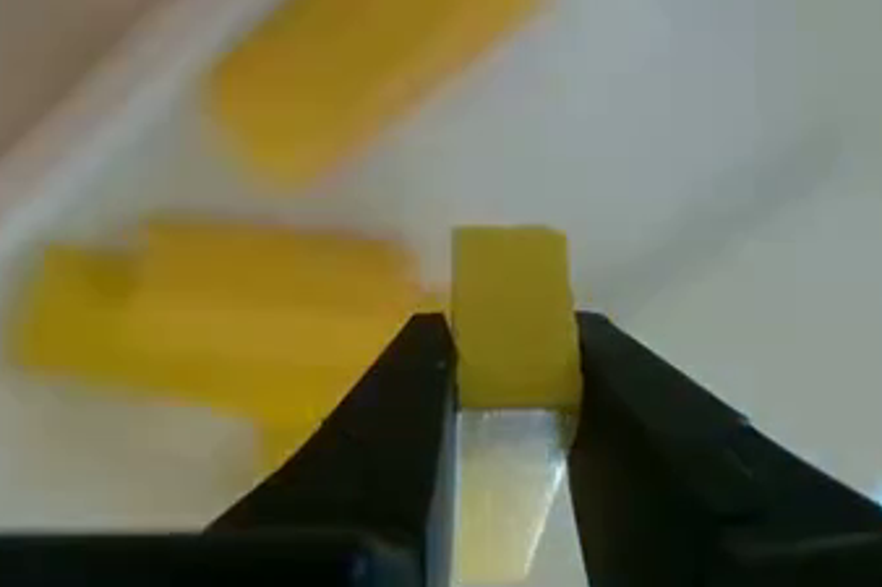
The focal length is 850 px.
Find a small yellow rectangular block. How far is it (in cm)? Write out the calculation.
Pixel: (510, 290)
Edge pixels: (450, 318), (572, 318)
Span in the image = 572 − 450 = 122 px
Physical span ≈ 1.4 cm
Distance from the camera = focal length × physical span / span in the image = 850 × 1.4 / 122 = 9.8 cm
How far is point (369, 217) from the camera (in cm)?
20.0
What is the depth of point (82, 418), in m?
0.229
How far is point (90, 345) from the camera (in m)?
0.185
